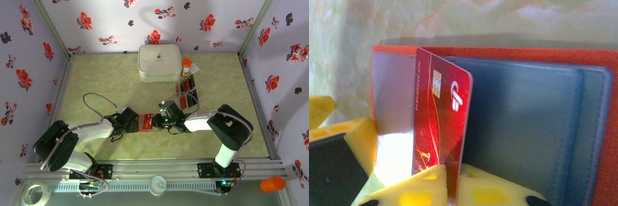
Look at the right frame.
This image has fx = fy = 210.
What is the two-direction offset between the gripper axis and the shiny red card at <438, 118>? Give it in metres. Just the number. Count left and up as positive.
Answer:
0.006, 0.023
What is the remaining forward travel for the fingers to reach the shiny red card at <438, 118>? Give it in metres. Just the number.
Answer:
0.010
